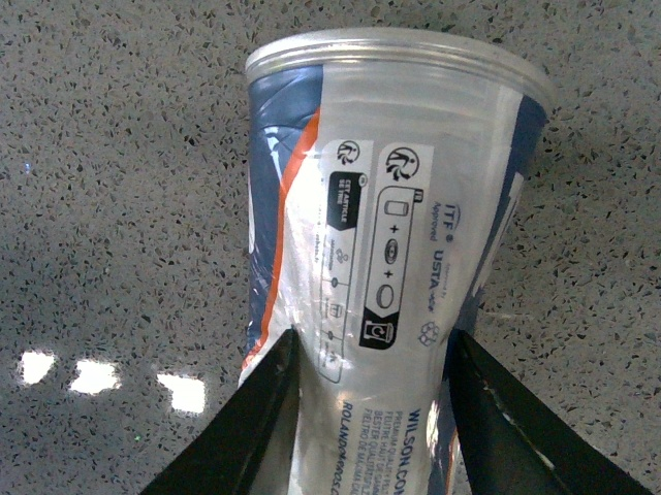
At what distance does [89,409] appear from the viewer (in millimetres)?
177

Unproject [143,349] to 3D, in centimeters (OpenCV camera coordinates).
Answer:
(-7.7, 4.0, 16.8)

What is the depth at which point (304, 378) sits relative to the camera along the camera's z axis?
0.09m

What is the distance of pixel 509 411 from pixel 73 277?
0.17 m

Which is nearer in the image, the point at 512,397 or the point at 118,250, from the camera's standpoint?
the point at 512,397

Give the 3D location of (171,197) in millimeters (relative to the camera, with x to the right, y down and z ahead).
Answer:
(-60, -21, 156)

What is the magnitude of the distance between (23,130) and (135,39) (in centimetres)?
6.0

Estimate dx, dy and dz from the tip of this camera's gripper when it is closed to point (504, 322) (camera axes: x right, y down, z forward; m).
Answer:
(0.053, 0.002, 0.043)

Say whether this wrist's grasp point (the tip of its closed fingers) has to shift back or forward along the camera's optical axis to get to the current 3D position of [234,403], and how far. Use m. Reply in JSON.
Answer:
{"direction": "back", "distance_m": 0.028}

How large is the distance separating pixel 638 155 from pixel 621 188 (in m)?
0.01

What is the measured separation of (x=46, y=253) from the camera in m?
0.17

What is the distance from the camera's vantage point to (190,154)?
152 mm

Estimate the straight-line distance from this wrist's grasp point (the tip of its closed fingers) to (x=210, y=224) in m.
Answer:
0.08

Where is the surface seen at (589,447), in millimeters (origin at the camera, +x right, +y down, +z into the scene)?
(40, 30, 63)

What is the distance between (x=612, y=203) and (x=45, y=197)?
210 millimetres

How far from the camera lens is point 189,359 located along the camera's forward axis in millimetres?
166

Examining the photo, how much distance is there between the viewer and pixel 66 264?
0.17 metres

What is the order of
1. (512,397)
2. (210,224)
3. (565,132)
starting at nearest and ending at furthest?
(512,397) < (565,132) < (210,224)

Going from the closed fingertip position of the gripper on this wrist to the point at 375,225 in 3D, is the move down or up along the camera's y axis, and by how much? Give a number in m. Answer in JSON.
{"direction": "up", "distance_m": 0.028}

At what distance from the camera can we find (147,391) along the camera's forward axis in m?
0.17

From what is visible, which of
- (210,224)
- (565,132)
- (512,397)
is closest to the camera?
(512,397)

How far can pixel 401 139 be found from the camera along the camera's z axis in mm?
75

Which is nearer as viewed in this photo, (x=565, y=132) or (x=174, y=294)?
(x=565, y=132)

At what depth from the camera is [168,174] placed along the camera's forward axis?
15.5 centimetres

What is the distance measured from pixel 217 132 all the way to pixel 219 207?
0.090 ft

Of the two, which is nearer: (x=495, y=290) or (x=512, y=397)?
(x=512, y=397)

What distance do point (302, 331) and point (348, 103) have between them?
48 mm
